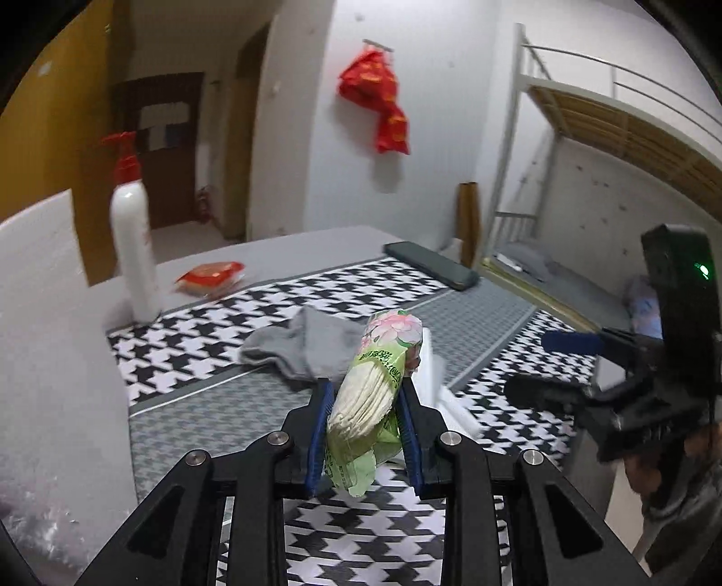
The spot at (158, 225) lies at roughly 270.5 centimeters from the camera.
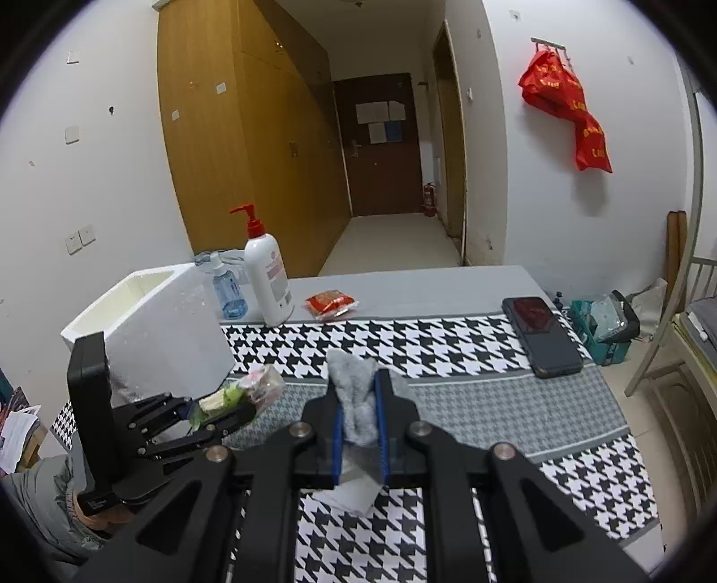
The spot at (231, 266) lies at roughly 136.6 centimeters from the camera.
